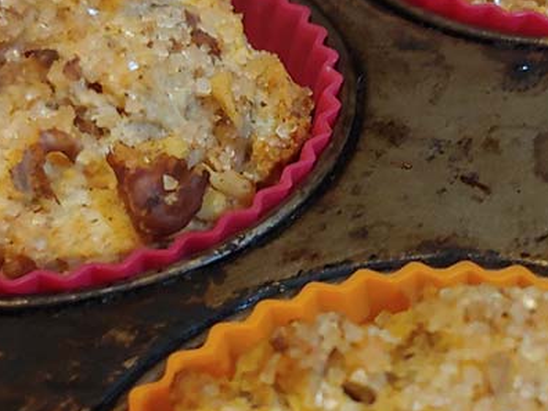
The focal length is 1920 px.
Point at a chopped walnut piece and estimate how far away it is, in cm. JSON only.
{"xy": [159, 194], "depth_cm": 20.5}
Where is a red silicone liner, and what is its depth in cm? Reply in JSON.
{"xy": [537, 25], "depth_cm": 23.0}
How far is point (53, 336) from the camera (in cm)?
19.5
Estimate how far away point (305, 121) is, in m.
0.224
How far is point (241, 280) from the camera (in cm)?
19.9
